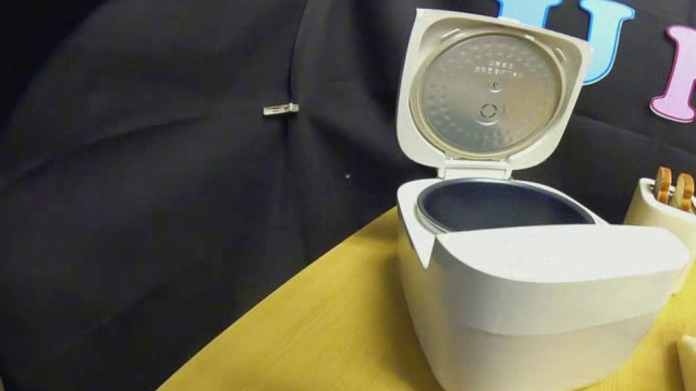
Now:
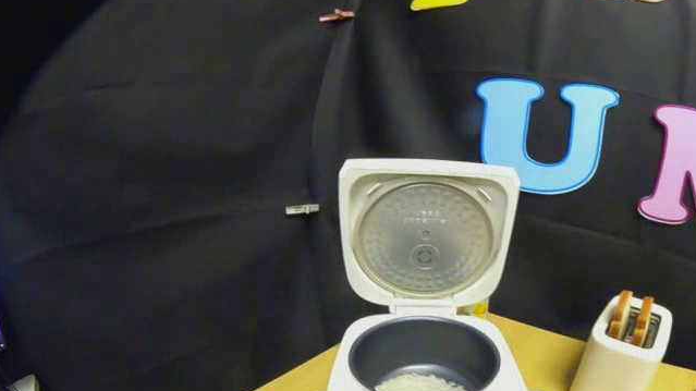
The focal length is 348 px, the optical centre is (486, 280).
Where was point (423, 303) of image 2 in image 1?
[476, 165]
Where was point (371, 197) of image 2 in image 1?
[444, 43]
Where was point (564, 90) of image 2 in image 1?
[583, 1]
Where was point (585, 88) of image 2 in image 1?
[603, 2]
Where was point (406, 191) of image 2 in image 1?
[480, 41]
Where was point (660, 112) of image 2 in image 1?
[672, 30]
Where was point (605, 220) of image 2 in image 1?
[616, 115]
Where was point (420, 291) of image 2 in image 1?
[476, 151]
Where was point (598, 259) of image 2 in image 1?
[607, 150]
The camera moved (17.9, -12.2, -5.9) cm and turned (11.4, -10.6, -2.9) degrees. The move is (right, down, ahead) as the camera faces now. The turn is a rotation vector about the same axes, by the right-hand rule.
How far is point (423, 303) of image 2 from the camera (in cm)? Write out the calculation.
Match in image 1: (476, 165)
Lens distortion: too large to triangulate
Estimated depth ≈ 53.3 cm
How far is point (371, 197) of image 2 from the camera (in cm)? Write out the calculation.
Match in image 1: (444, 43)
Lens distortion: too large to triangulate
Estimated depth ≈ 42.5 cm
